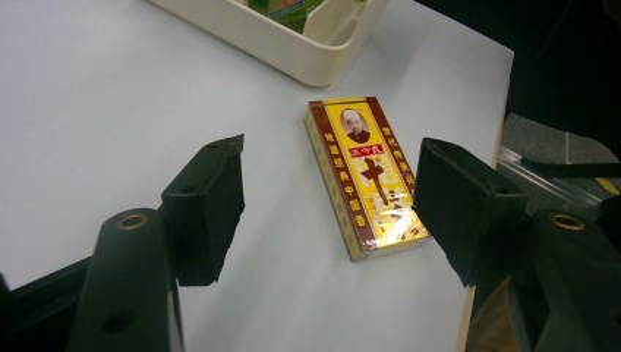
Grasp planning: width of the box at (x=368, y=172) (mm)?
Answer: It's about 62 mm across.
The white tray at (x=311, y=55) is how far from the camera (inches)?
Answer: Roughly 9.6 in from the viewpoint.
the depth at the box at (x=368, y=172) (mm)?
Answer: Depth: 221 mm.
